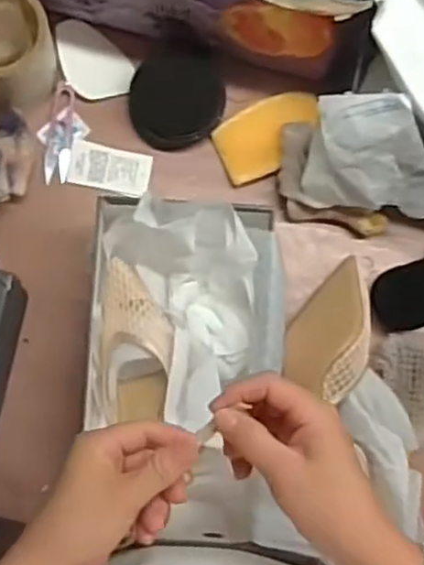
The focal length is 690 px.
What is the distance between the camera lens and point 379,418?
2.101ft

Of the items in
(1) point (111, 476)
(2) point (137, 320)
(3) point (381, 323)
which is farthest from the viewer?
(3) point (381, 323)

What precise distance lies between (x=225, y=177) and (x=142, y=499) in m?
0.380

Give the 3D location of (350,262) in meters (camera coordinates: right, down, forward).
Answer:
(0.134, -0.018, 0.694)

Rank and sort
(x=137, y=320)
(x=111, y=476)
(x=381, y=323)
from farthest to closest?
(x=381, y=323)
(x=137, y=320)
(x=111, y=476)

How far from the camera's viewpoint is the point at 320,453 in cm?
40.9

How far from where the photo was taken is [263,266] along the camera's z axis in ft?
1.992

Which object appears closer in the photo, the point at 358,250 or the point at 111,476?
the point at 111,476

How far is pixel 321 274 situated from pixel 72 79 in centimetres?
31.8

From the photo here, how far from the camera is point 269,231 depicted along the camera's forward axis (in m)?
0.606

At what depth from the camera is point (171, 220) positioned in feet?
1.967

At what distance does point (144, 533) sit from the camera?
42.4 cm

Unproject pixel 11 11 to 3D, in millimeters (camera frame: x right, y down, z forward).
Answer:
(-179, -239, 628)

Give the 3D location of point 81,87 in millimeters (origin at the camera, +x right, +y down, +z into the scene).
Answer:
(-132, -194, 708)

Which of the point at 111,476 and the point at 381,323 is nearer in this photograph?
the point at 111,476

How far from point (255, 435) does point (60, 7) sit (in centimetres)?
48.2

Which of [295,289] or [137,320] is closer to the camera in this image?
[137,320]

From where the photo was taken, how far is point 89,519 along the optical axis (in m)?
0.396

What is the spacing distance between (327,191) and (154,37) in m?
0.228

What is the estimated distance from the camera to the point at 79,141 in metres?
0.701

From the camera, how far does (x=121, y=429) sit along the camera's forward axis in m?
0.438

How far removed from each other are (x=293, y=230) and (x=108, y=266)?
0.631ft

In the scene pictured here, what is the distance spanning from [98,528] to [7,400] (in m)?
0.281
